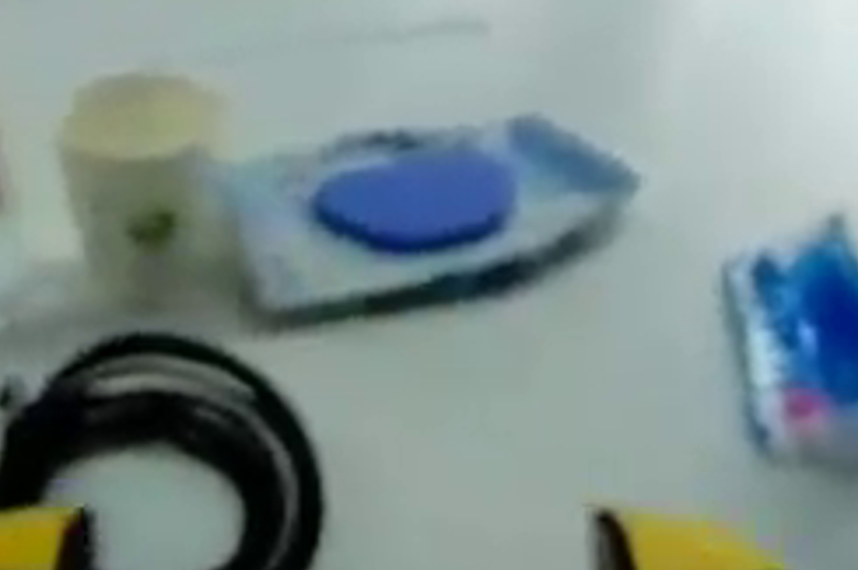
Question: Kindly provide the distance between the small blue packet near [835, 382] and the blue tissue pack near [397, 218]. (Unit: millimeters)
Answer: Around 217 millimeters.

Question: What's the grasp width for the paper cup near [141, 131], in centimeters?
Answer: Looks like 6 centimeters.

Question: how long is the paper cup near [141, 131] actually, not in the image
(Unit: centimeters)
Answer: Roughly 10 centimeters at its longest.

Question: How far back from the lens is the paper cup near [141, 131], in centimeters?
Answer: The depth is 28 centimeters.

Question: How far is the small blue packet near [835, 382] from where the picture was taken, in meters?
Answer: Close to 0.26 meters.

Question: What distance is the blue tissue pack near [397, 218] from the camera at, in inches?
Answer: About 14 inches from the camera.

